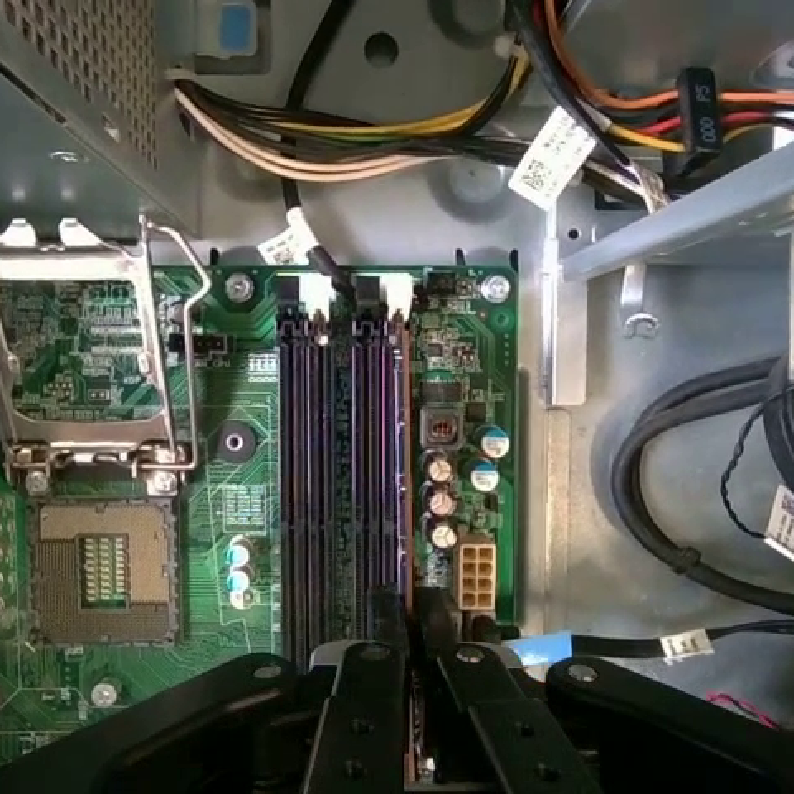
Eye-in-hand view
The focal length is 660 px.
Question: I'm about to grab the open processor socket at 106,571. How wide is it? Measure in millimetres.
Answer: Approx. 40 millimetres

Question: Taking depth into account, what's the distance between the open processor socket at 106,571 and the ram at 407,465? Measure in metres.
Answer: Approx. 0.091 metres

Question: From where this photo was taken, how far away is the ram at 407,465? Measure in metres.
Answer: Approx. 0.175 metres

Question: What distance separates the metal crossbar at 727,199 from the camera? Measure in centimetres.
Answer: Approx. 10.5 centimetres

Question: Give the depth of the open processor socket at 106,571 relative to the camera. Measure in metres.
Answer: Approx. 0.185 metres

